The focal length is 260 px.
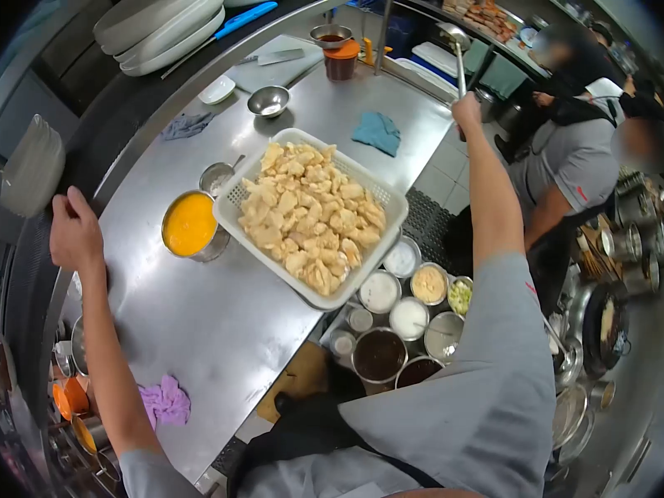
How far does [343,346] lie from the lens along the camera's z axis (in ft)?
1.838

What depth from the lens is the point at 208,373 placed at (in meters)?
0.638

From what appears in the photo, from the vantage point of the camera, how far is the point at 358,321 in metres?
0.606

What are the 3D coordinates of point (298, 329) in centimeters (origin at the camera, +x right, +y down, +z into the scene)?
(-9.8, 22.9, 69.8)

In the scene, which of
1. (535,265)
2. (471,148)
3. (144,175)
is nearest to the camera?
(471,148)

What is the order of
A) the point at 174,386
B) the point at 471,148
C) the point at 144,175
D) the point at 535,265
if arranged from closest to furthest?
the point at 471,148, the point at 174,386, the point at 144,175, the point at 535,265

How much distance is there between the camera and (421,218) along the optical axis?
1.674 meters

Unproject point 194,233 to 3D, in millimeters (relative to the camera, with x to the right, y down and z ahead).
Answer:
(-380, -44, 631)

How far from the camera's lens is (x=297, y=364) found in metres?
1.433

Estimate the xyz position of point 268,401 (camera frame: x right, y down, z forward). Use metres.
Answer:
(-0.394, 0.927, 1.321)

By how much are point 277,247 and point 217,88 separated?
2.554 ft

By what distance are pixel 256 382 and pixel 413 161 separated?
871mm

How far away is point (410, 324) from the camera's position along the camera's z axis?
684 mm

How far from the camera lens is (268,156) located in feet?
2.170

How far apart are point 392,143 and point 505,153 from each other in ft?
5.790

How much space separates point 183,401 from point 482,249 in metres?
0.878

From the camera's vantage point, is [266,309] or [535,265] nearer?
[266,309]

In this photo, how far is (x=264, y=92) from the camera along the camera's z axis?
800mm

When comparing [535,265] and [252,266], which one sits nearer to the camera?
[252,266]

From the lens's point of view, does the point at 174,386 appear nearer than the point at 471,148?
No

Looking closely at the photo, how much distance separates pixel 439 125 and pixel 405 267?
574mm

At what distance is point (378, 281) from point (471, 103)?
53.5cm

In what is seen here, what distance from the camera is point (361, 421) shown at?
26.6 cm
